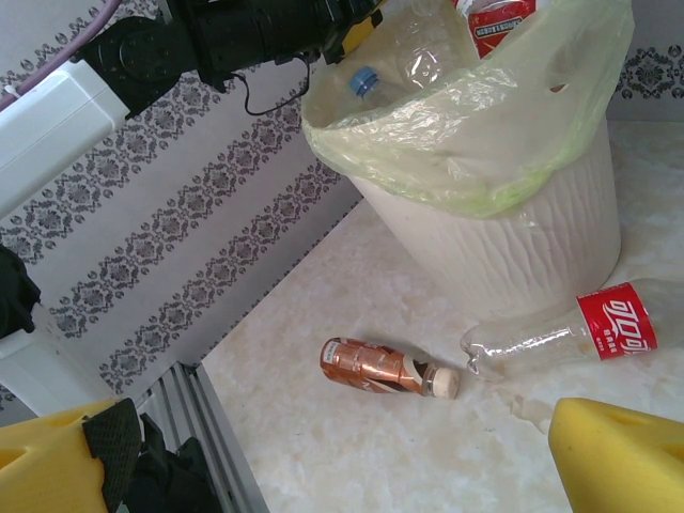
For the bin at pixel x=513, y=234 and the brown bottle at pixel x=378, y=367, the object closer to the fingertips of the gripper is the bin.
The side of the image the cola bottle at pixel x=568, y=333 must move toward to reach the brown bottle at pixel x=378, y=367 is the left.
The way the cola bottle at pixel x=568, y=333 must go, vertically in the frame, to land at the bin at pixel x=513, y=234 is up.
